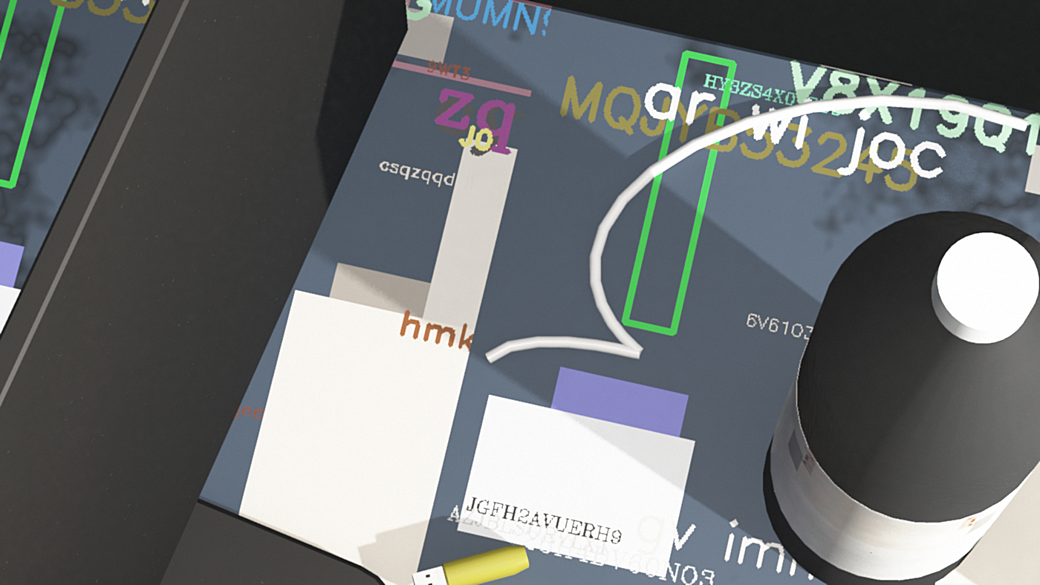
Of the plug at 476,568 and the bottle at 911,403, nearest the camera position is the bottle.
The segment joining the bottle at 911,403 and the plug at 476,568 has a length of 28 centimeters.
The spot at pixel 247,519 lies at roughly 131 centimeters from the camera.
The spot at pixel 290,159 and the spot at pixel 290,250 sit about 8 centimeters from each other.
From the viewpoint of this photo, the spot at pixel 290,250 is 122 centimeters away.
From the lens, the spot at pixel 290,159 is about 114 centimeters away.
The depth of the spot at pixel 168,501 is 117 centimeters.
